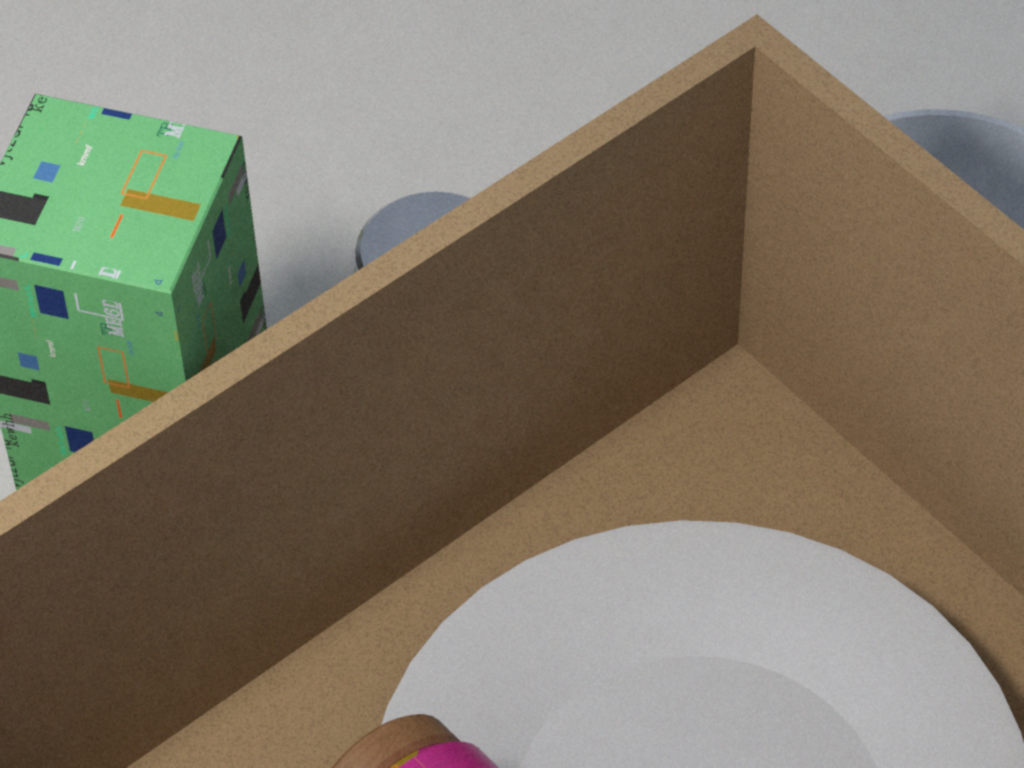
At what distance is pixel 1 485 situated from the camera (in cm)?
122.3

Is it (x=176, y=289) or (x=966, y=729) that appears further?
(x=966, y=729)

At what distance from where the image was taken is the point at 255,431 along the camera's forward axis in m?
1.062

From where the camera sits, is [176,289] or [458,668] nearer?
[176,289]

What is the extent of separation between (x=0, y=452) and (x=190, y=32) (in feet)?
0.743

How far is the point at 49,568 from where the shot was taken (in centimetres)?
103.1

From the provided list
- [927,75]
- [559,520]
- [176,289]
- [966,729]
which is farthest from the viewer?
[927,75]

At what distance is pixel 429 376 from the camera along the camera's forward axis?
43.85 inches

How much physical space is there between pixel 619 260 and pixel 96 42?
0.316 meters

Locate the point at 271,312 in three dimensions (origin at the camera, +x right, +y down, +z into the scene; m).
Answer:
(-0.094, -0.028, 1.271)

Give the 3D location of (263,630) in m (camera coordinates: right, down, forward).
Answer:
(-0.088, 0.087, 1.147)

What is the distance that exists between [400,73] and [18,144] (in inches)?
12.69

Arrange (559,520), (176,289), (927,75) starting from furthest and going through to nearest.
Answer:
(927,75)
(559,520)
(176,289)

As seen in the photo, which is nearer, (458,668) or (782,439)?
(458,668)

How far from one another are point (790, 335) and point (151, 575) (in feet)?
0.909

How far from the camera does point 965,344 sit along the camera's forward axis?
1.116 meters

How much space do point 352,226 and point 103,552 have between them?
11.24 inches

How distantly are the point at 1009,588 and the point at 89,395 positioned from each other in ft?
1.141

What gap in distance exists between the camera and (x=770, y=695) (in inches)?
45.34

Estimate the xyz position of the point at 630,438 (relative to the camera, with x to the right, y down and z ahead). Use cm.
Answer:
(4.5, 2.1, 122.7)

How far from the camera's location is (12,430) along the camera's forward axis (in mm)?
1100

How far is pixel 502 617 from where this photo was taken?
1.159 meters

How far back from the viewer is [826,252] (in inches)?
45.63
